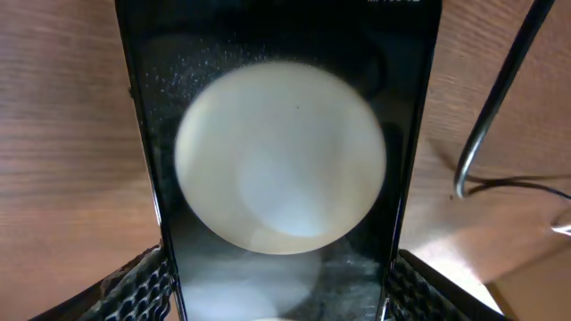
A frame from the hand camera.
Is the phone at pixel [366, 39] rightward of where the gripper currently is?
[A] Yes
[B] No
A
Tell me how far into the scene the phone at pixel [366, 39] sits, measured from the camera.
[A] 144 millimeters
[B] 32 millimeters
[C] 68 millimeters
C
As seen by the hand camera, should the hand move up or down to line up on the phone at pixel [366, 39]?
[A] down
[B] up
B
